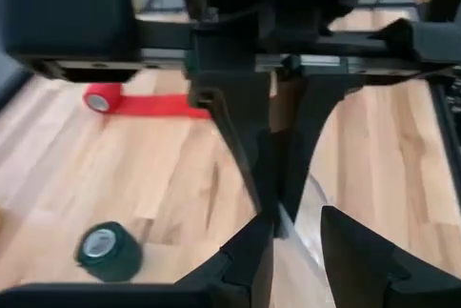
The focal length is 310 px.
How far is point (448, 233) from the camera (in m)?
0.343
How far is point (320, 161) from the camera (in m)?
0.417
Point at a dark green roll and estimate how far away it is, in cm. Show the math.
Position in the image: (109, 250)
Edge pixels: (87, 231), (131, 276)
Span in the image = √((131 − 87)² + (276 − 231)²) = 63 px
True span ≈ 6.7 cm
Depth = focal length × true span ÷ span in the image = 310 × 6.7 ÷ 63 = 33.0 cm
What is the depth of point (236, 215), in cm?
37.9
